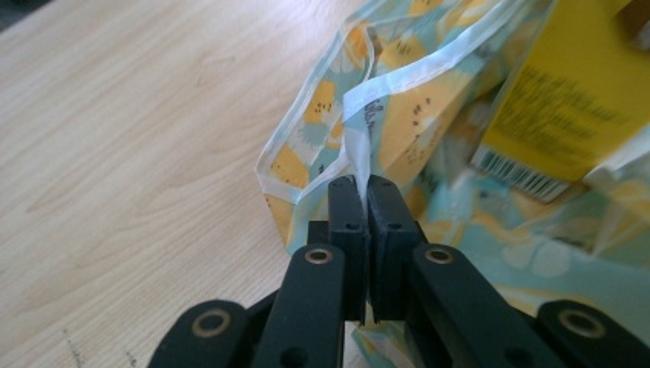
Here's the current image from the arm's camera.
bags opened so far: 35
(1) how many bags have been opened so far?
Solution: 35 bags have been opened so far.
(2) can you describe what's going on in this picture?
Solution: a black two-fingered gripper is pinching the white trim of a soft bag with a teal and yellow-orange pattern. a yellow box with a barcode sits at the bag on the right. it's all on a light wood-grain surface.
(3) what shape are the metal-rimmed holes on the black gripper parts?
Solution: round, like small rings
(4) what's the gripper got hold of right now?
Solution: the white edge of a patterned bag
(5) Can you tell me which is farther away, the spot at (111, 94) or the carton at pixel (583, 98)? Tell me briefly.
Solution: the spot at (111, 94)
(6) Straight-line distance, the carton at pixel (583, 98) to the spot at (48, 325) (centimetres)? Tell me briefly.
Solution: Straight line: 24.7 cm.
